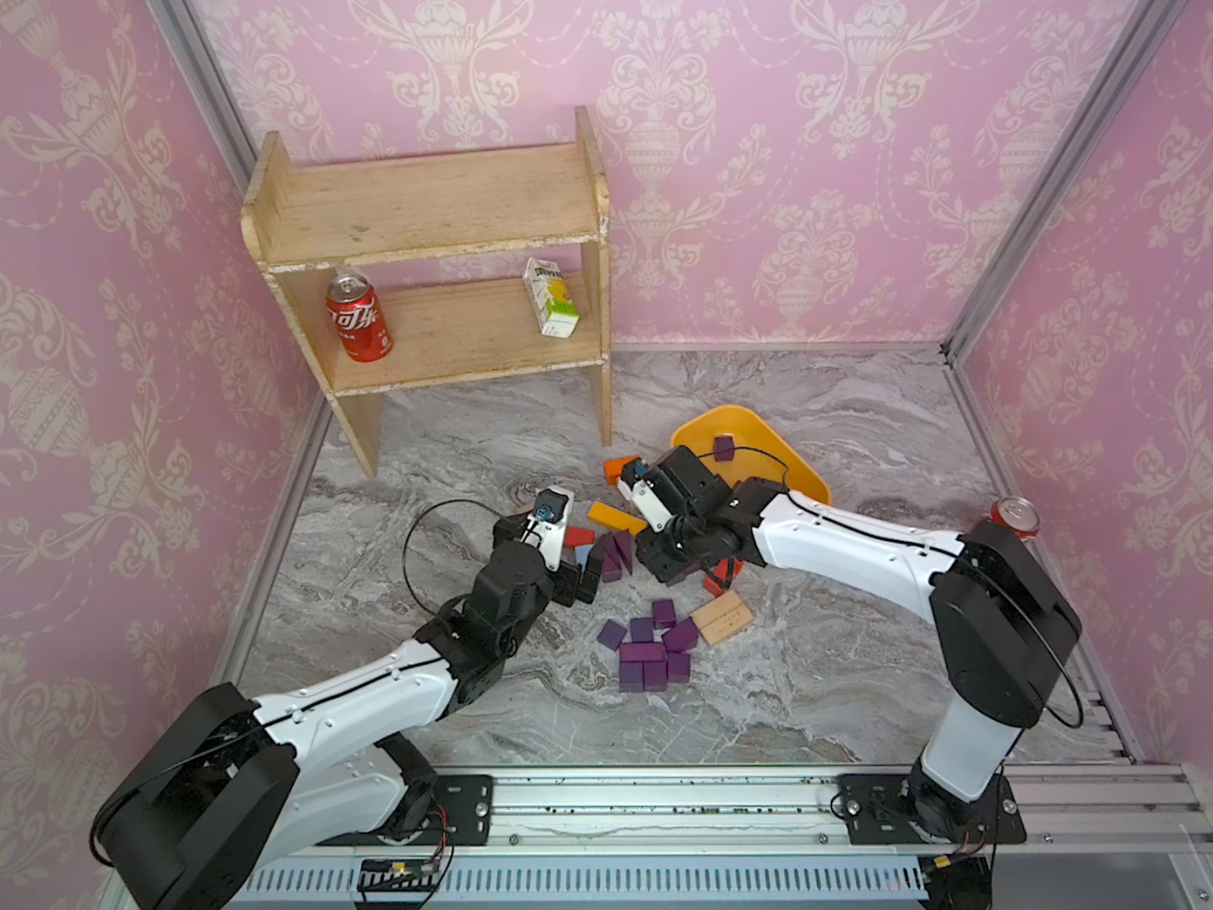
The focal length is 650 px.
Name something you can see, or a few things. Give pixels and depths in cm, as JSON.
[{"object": "red cola can on shelf", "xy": [353, 309], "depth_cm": 84.0}, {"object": "natural wood plank brick", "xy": [718, 620], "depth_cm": 88.3}, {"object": "wooden two-tier shelf", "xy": [444, 332], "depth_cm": 95.9}, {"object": "purple brick cluster bottom", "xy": [654, 657], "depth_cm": 85.6}, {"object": "green white juice carton", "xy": [550, 296], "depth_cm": 92.4}, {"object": "aluminium front rail frame", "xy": [562, 843], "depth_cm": 74.1}]
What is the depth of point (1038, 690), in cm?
46.6
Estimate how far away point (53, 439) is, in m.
0.651
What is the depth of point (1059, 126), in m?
0.926
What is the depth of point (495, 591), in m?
0.623
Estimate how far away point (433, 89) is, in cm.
89.3
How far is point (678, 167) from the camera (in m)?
0.975
